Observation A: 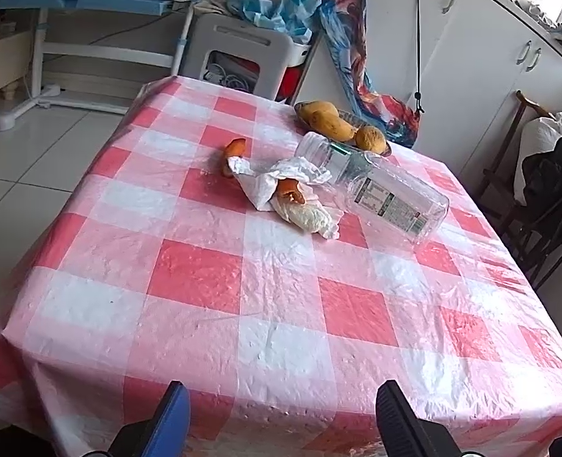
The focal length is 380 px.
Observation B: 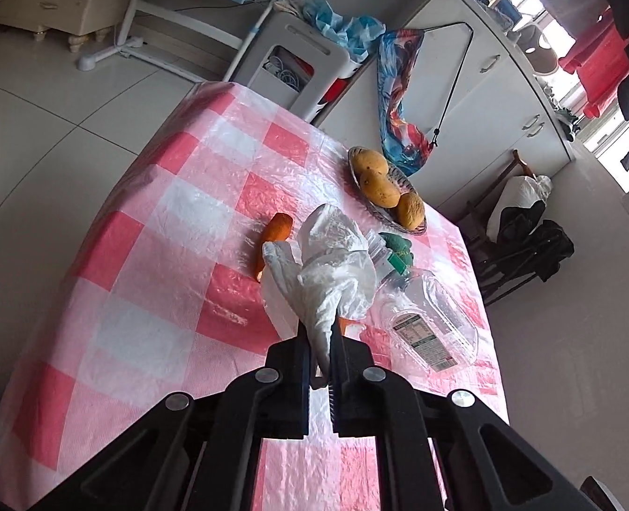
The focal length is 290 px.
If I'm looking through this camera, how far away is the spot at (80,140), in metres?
0.572
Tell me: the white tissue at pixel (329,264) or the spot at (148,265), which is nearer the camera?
white tissue at pixel (329,264)
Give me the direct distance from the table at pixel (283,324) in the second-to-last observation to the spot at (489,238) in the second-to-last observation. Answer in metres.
0.377
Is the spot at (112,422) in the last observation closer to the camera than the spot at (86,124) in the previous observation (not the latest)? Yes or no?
yes
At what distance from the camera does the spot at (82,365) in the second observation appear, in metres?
0.102
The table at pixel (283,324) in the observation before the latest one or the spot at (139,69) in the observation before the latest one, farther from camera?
spot at (139,69) in the observation before the latest one
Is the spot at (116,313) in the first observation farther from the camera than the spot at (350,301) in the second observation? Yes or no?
yes
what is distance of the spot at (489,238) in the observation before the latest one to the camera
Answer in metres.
0.461
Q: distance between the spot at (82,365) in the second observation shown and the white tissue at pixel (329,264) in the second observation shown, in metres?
0.134
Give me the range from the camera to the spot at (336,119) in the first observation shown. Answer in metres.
0.488
